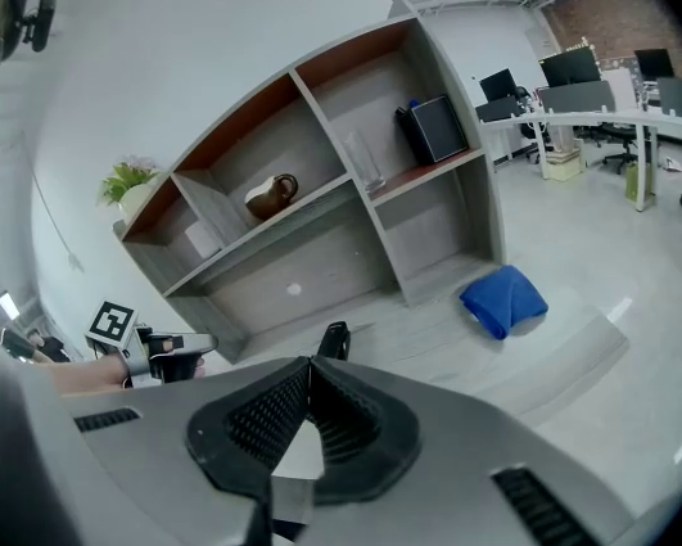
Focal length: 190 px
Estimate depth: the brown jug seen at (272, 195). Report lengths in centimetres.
I'd estimate 36.9 centimetres.
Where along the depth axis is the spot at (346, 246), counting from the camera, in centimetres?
Its depth is about 53.2 centimetres.
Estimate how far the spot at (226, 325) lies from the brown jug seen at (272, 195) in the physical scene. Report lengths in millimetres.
Best guess: 528 millimetres.
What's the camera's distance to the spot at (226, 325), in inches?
I'd say 25.0 inches.
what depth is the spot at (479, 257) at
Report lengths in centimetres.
48.1 centimetres, roughly.
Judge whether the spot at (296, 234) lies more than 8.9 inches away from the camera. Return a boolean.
True
